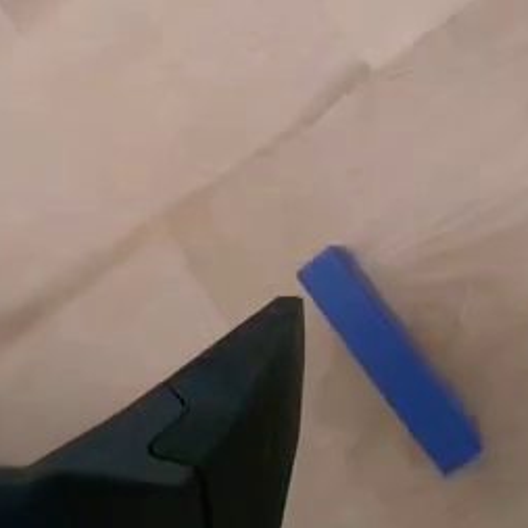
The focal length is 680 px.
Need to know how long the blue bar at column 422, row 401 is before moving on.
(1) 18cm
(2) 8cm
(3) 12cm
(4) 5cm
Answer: (2)
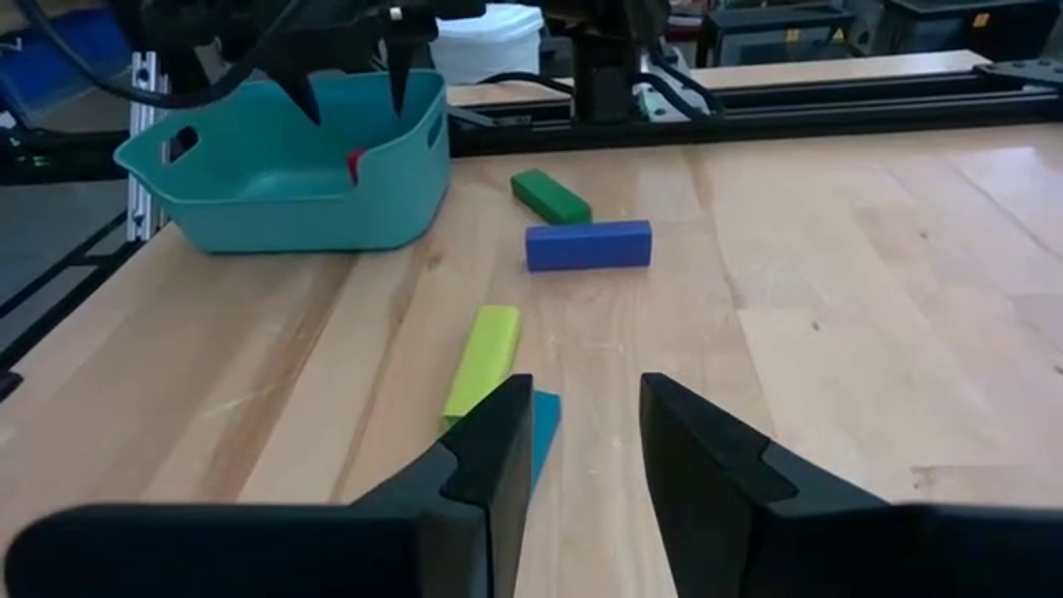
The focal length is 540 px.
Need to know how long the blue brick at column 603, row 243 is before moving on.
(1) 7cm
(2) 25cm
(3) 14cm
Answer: (1)
